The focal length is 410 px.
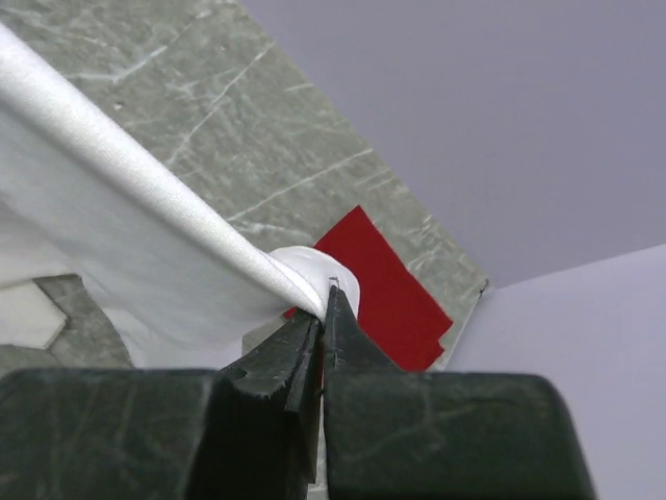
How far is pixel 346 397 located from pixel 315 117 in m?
0.687

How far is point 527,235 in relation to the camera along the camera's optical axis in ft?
2.210

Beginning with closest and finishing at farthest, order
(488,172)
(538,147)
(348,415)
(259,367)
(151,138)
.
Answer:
(348,415) → (259,367) → (151,138) → (538,147) → (488,172)

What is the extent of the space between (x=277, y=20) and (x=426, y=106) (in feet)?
0.923

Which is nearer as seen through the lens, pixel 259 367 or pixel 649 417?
pixel 259 367

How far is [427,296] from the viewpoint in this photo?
0.646m

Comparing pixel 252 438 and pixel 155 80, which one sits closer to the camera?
pixel 252 438

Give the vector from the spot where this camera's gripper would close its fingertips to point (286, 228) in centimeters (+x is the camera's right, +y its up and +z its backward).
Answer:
(-7.3, 4.6, -44.2)

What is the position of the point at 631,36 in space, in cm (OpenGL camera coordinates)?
(31.2, 22.7, -43.5)

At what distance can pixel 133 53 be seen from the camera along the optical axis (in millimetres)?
549

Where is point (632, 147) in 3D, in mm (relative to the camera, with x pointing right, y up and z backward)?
(363, 125, -504)

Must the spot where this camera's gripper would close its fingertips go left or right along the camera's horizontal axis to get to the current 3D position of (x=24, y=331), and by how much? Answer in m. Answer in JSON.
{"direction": "left", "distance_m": 0.309}

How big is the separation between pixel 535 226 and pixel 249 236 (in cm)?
44.7

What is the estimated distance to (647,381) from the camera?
0.436m

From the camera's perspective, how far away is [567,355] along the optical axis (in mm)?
540

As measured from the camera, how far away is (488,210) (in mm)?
680

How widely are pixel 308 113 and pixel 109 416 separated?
68.5 centimetres

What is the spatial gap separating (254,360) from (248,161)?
0.541m

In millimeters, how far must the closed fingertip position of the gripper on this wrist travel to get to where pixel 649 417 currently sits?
437

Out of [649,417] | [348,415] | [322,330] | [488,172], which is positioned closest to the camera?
[348,415]

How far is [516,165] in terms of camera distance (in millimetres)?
602

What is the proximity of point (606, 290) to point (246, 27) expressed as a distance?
0.682 meters

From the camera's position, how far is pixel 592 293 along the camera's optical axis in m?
0.590

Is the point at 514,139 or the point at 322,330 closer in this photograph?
the point at 322,330

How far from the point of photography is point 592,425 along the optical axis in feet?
1.458

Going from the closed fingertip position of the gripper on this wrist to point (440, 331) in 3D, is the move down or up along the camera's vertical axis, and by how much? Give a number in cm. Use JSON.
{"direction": "down", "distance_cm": 11.3}

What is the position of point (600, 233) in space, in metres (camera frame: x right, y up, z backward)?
(0.385, 0.021, -0.600)
